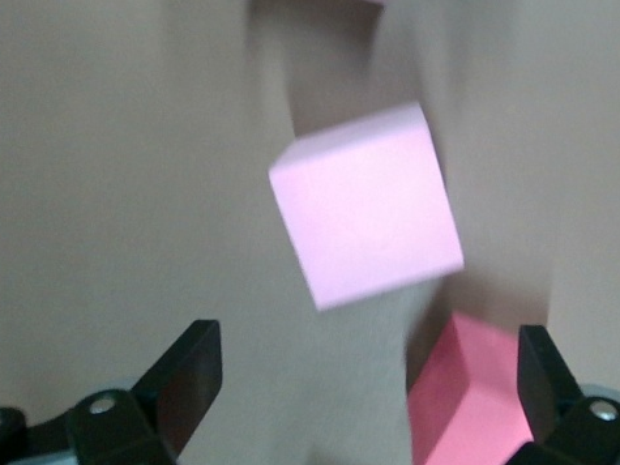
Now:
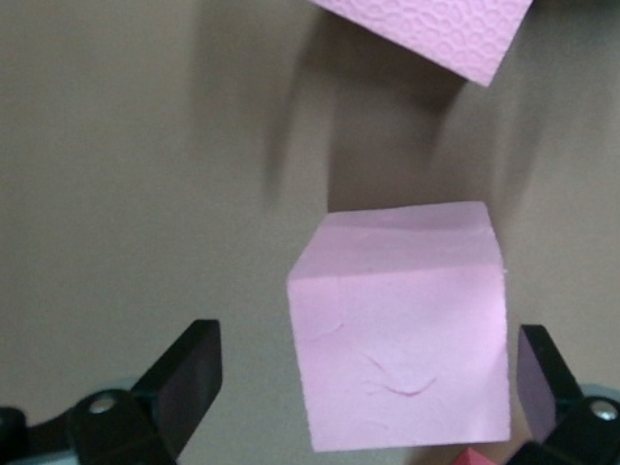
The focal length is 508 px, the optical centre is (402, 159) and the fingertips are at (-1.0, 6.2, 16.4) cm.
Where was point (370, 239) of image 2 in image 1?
[328, 138]
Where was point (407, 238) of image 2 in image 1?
[357, 131]
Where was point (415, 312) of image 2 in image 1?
[370, 180]
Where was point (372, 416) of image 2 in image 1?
[355, 270]
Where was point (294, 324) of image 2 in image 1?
[281, 207]
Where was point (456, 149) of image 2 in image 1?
[387, 66]
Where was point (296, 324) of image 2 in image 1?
[283, 206]
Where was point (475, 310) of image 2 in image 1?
[415, 168]
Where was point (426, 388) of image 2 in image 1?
[390, 240]
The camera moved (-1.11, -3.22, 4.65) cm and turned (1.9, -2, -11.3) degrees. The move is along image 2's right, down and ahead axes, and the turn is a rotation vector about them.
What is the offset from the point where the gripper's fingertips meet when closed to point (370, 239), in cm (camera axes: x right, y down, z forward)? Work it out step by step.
Same point in image 1: (328, 138)
Lens distortion: small
Without the rotation = (328, 138) rotated by (-1.9, 2, 11.3) degrees = (350, 143)
Disparity in y = 143 - 239 = -96 px
Pixels from centre = 143 - 159 = -16 px
Depth = (focal length * move down - pixels from centre * move ahead) / disparity = (508 * (-3.22) - (-16) * 4.65) / (-96) = (-1635.76 - (-74.4)) / (-96) = -1561.36 / (-96) = 16.3 cm
Right of the camera = (x - centre x) * depth / focal length = (370 - 402) * 16.3 / 508 = -1.0 cm
Down from the camera = (y - centre y) * depth / focal length = (239 - 159) * 16.3 / 508 = 2.6 cm
Offset = (right, down, depth) - fingertips = (-1.0, 2.6, 16.3) - (-1.0, 6.2, 16.4) = (0.0, -3.6, -0.1) cm
Between the fingers? no
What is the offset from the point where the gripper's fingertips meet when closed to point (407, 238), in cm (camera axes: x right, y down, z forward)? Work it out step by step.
Same point in image 1: (357, 131)
Lens distortion: small
Without the rotation = (357, 131) rotated by (-1.9, 2, 11.3) degrees = (379, 141)
Disparity in y = 141 - 238 = -97 px
Pixels from centre = 141 - 159 = -18 px
Depth = (focal length * move down - pixels from centre * move ahead) / disparity = (508 * (-3.22) - (-18) * 4.65) / (-97) = (-1635.76 - (-83.7)) / (-97) = -1552.06 / (-97) = 16.0 cm
Right of the camera = (x - centre x) * depth / focal length = (407 - 402) * 16.0 / 508 = 0.2 cm
Down from the camera = (y - centre y) * depth / focal length = (238 - 159) * 16.0 / 508 = 2.5 cm
Offset = (right, down, depth) - fingertips = (0.2, 2.5, 16.0) - (-1.0, 6.2, 16.4) = (1.2, -3.7, -0.4) cm
Between the fingers? no
